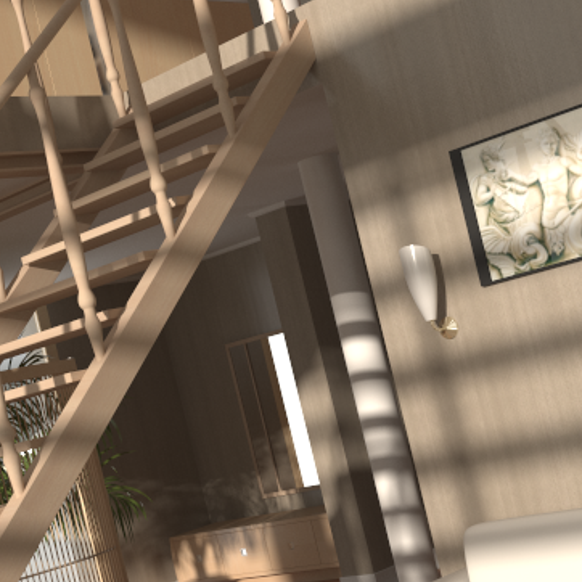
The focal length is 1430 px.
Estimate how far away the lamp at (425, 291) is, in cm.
507.8
